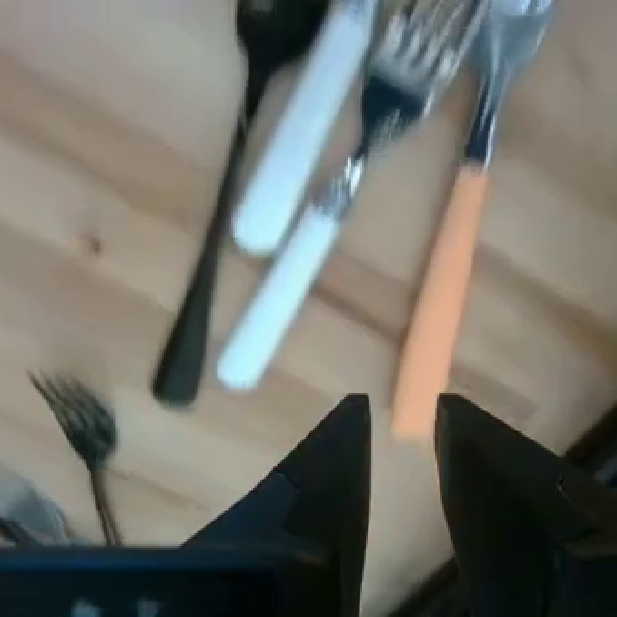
**Question:** If this photo were flipped left to right, would the pale orange-pink handle at (424, 366) appear to the right or left of the dark metal handle at (182, 361)?
**Answer:** Left

**Question:** If this photo were flipped horizontally, left to right, would the pale orange-pink handle at (424, 366) be on the left or right side of the dark metal handle at (182, 361)?
**Answer:** Left

